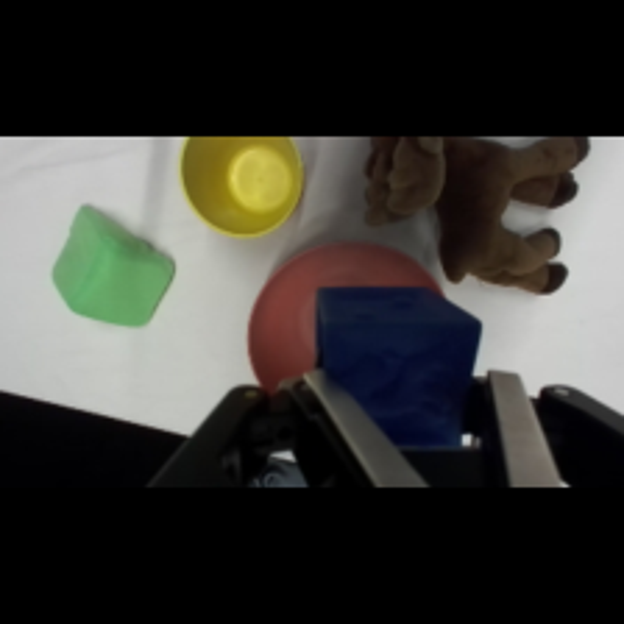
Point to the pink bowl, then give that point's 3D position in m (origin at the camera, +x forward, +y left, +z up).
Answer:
[299,299], at (0.327, 0.013, 0.016)

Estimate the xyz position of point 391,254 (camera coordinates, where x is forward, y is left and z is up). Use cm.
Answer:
(27.5, -6.4, 5.0)

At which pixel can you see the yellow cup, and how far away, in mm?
(243, 182), 294 mm

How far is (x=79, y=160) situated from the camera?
1.001 ft

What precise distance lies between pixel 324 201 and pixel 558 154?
0.19 metres

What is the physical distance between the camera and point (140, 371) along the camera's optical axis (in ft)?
1.20

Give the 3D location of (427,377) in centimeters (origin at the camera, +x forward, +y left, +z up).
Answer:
(11.8, -4.0, -2.1)

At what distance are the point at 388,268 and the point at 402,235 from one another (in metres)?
0.05

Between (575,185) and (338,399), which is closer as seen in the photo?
(338,399)

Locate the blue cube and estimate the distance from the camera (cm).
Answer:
(394, 366), 11.6 cm

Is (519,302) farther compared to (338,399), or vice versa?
(519,302)

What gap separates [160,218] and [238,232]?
0.424 ft

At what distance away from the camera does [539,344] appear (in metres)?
0.35

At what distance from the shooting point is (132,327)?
35.0 cm

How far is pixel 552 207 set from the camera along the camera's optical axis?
0.980 feet

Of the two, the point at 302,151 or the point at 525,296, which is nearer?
the point at 302,151

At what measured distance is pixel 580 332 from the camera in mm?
348

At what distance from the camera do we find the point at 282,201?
296mm

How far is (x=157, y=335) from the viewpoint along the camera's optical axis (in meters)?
0.35

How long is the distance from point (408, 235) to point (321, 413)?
26.5cm
